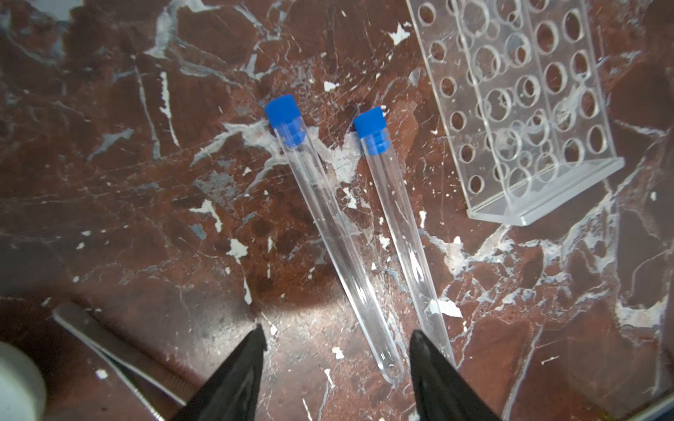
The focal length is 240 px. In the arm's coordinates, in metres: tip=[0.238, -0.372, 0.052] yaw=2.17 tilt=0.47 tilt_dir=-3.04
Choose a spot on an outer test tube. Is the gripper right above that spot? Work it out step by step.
Outer test tube: pixel (282, 110)
Where the gripper would land: (315, 300)
Error right in the image ~ -0.018 m
Error up in the image ~ 0.092 m
Image right, in the arm's axes = (cos(yaw), sin(yaw)) = (cos(2.17), sin(2.17)) = (-0.564, 0.826)
Image up, in the arm's axes = (-sin(yaw), cos(yaw)) = (-0.826, -0.564)
Move = error right * image right + error up * image up = -0.018 * (-0.564, 0.826) + 0.092 * (-0.826, -0.564) = (-0.066, -0.067) m
New position = tip + move = (0.238, -0.372) + (-0.066, -0.067) = (0.172, -0.439) m
Distance to move = sqrt((-0.066)**2 + (-0.067)**2) = 0.094 m
Lined up (within 0.02 m)? 0.094 >= 0.02, so no
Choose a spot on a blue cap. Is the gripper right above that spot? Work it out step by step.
Blue cap: pixel (370, 123)
Where the gripper would land: (315, 300)
Error right in the image ~ 0.026 m
Error up in the image ~ 0.090 m
Image right, in the arm's axes = (cos(yaw), sin(yaw)) = (cos(2.17), sin(2.17)) = (-0.564, 0.826)
Image up, in the arm's axes = (-sin(yaw), cos(yaw)) = (-0.826, -0.564)
Move = error right * image right + error up * image up = 0.026 * (-0.564, 0.826) + 0.090 * (-0.826, -0.564) = (-0.089, -0.029) m
New position = tip + move = (0.238, -0.372) + (-0.089, -0.029) = (0.149, -0.401) m
Distance to move = sqrt((-0.089)**2 + (-0.029)**2) = 0.094 m
Lined up (within 0.02 m)? 0.094 >= 0.02, so no
